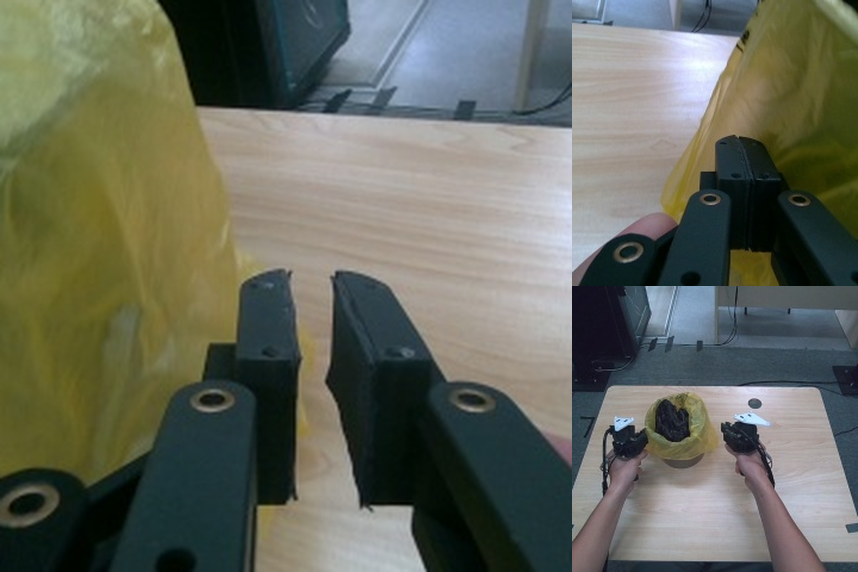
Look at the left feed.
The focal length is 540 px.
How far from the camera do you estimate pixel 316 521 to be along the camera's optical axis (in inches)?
7.72

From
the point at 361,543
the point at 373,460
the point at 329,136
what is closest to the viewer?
the point at 373,460

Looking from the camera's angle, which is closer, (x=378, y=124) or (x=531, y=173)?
(x=531, y=173)

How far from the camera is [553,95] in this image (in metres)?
1.488

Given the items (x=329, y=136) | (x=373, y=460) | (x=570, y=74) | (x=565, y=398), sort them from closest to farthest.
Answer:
(x=373, y=460) < (x=565, y=398) < (x=329, y=136) < (x=570, y=74)

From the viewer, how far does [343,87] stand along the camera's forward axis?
1.719 metres

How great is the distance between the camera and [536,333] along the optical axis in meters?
0.236

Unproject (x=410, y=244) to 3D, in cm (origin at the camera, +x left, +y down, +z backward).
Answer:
(-6.6, -2.2, -28.6)

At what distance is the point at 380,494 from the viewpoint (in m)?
0.081

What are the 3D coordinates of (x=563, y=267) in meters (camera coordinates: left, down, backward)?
(-0.132, -0.009, -0.259)

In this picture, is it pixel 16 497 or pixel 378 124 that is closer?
pixel 16 497

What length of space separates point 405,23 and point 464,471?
2.200m

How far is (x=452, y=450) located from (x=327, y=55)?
5.932ft

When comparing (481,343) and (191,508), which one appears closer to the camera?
(191,508)

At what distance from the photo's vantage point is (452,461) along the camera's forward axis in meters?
0.064

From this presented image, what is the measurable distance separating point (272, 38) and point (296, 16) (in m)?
0.197

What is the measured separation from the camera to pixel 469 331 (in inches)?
9.53

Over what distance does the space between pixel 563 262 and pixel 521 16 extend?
1968mm

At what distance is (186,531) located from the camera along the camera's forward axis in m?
0.050

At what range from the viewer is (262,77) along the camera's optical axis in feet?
4.479

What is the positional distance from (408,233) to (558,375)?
0.107 metres

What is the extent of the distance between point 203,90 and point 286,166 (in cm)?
112.0

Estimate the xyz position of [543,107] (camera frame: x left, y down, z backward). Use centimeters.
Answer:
(-69.6, -48.5, -146.5)
